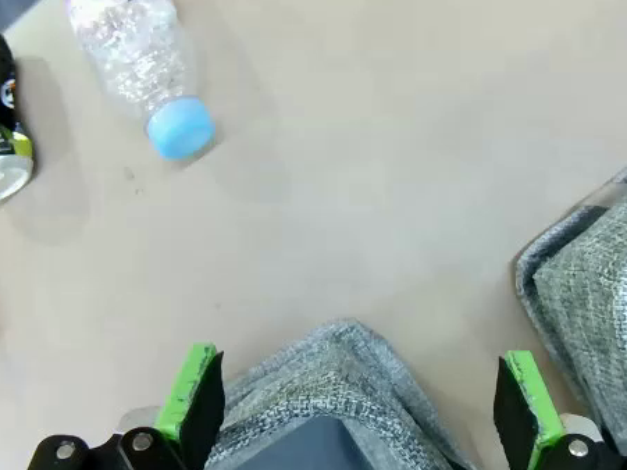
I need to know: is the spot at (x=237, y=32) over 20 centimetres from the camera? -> yes
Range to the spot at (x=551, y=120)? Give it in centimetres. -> 24
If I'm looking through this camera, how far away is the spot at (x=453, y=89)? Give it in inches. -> 10
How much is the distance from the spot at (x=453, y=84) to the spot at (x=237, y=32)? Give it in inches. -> 5
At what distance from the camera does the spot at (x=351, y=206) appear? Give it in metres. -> 0.25
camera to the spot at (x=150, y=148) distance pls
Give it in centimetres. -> 28
